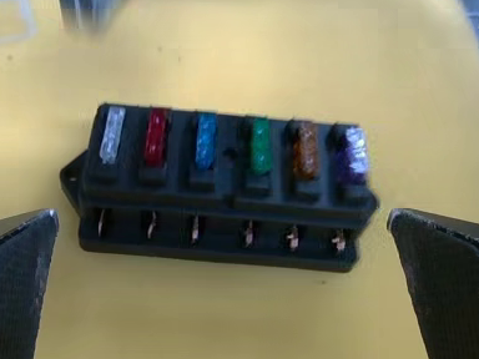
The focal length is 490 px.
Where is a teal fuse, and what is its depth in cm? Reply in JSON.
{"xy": [260, 126], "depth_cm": 15.6}
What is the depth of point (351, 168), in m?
0.149
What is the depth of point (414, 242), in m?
0.093
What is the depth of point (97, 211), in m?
0.162
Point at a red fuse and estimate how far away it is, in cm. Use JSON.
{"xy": [157, 122], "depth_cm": 15.7}
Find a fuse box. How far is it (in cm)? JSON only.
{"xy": [169, 182], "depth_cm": 15.0}
